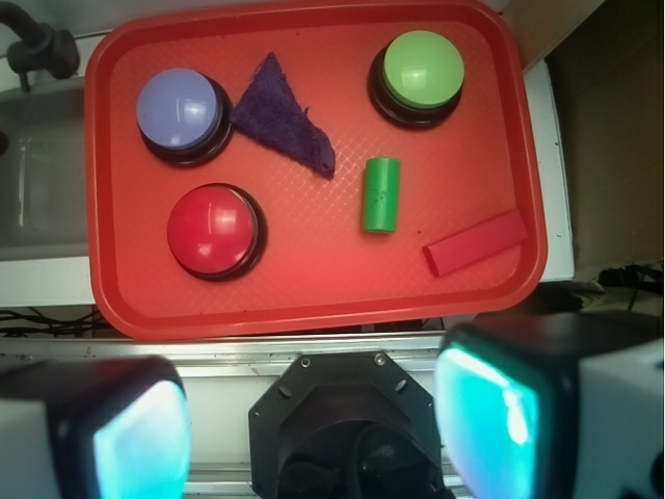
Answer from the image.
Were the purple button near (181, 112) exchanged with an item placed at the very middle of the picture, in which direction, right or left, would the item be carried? Left.
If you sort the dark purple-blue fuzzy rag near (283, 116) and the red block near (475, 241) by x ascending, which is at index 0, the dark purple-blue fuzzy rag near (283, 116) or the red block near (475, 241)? The dark purple-blue fuzzy rag.
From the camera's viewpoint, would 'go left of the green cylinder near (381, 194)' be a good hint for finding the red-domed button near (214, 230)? Yes.
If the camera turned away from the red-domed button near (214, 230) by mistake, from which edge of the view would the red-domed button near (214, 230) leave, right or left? Left.
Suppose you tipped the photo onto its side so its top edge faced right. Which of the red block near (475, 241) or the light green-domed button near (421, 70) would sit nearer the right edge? The light green-domed button.
